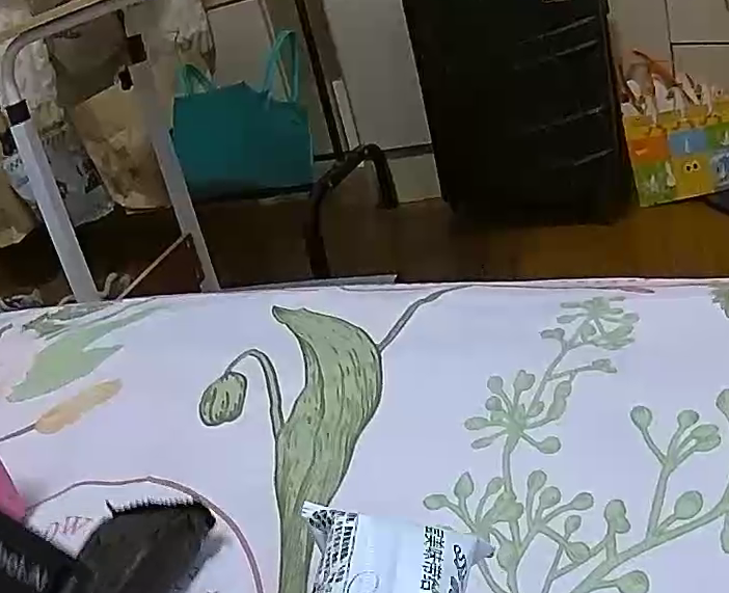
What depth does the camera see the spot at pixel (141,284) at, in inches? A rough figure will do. About 48 inches from the camera.
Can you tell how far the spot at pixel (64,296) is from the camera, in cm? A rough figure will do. Close to 164 centimetres.
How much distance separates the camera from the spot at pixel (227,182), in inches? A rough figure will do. The camera is 58 inches from the spot at pixel (227,182).
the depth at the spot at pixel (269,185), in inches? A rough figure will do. About 60 inches from the camera.
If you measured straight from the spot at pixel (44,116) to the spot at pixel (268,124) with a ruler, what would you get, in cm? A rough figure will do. roughly 43 centimetres
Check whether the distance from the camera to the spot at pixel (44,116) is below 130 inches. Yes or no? Yes.
